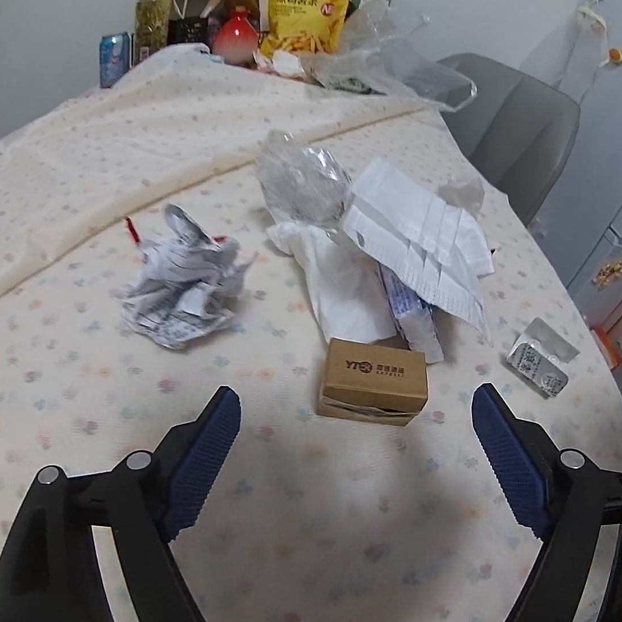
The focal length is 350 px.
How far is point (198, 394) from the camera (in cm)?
15.6
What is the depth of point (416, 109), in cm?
56.1
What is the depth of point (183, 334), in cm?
15.5
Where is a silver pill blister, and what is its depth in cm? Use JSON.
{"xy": [539, 360], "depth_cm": 19.4}
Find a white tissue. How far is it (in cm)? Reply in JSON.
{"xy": [340, 286], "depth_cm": 19.6}
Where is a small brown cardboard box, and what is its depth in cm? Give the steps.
Pixel: (372, 380)
Endpoints: (321, 376), (428, 391)
Size in the image = √((428 - 321)² + (391 - 376)²) = 108 px
True size ≈ 4.8 cm
Depth = focal length · true size / size in the image = 350 · 4.8 / 108 = 15.6 cm
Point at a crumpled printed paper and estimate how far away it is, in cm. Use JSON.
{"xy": [181, 279], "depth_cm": 14.2}
